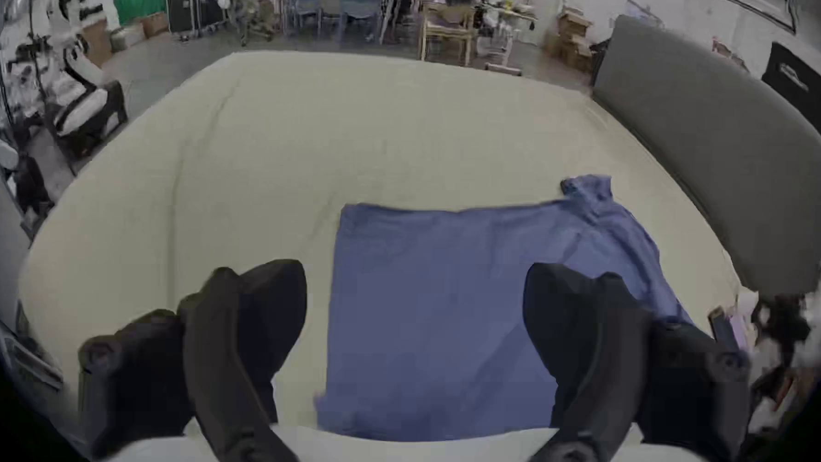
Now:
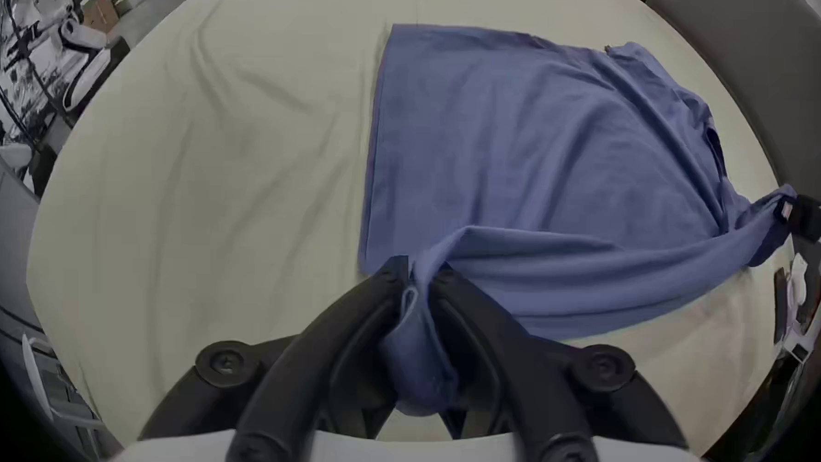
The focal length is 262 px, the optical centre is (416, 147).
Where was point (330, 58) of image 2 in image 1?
[323, 177]
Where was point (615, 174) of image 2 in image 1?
[515, 260]
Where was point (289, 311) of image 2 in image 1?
[301, 338]
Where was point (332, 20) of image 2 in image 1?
[323, 142]
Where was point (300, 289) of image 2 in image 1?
[308, 326]
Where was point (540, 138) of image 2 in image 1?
[460, 239]
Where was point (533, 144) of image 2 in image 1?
[455, 244]
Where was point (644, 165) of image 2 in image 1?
[541, 253]
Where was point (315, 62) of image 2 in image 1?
[312, 179]
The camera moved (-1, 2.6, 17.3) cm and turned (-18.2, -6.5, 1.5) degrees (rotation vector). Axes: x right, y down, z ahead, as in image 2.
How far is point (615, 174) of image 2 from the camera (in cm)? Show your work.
Same point in image 1: (515, 260)
Lens distortion: too large to triangulate
Depth ≈ 24.2 cm
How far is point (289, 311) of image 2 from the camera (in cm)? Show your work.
Same point in image 1: (301, 338)
Lens distortion: too large to triangulate
Depth ≈ 16.4 cm
